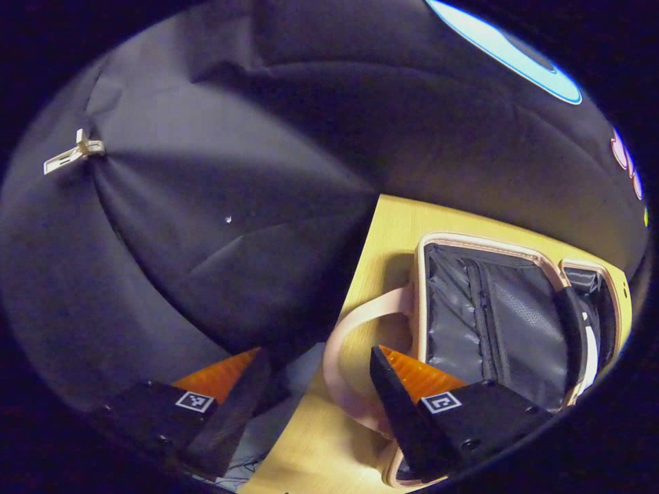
(1) The spot at pixel <214, 230> closer than the spot at pixel <360, 197>? (yes/no)
Solution: Yes
(2) How far is the spot at pixel <459, 190> from where the picture was taken?
Solution: Approximately 34.5 cm
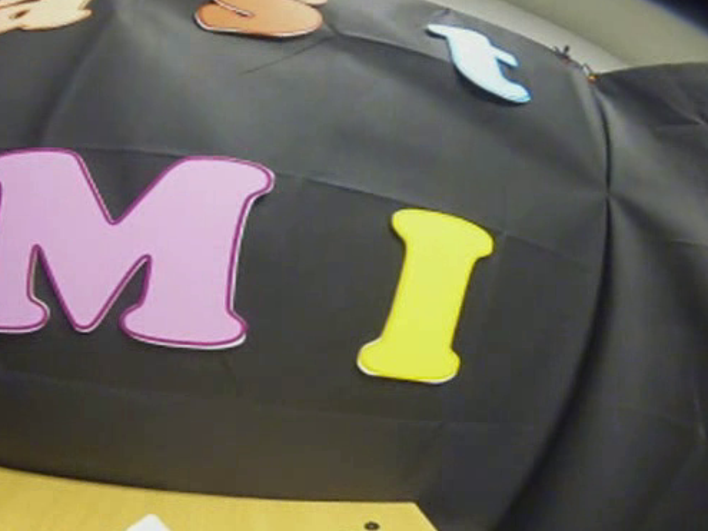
(3) How far is the spot at pixel <272, 242> from where the picture was taken?
Solution: Approximately 51.5 cm
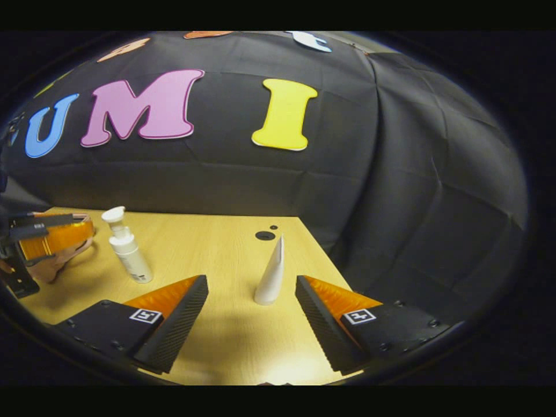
(4) How far is the spot at pixel <147, 144> from where the picture was taken?
Solution: Approximately 34.0 cm
